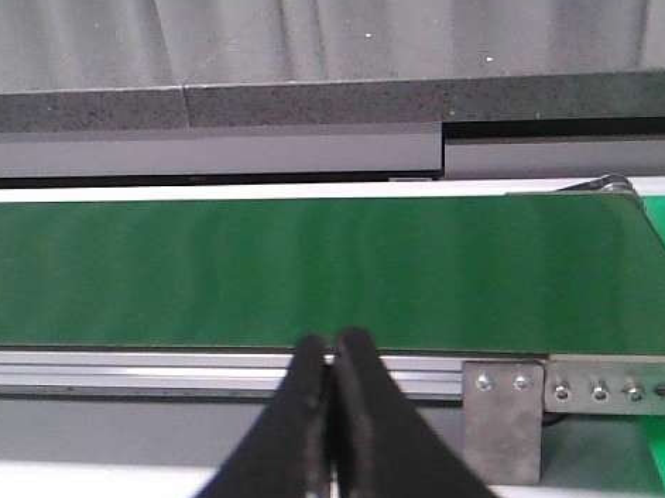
required jaw opening for the metal bracket at (x=501, y=388) (inches): 1.3
the metal bracket at (x=501, y=388) range from camera (inches): 11.3
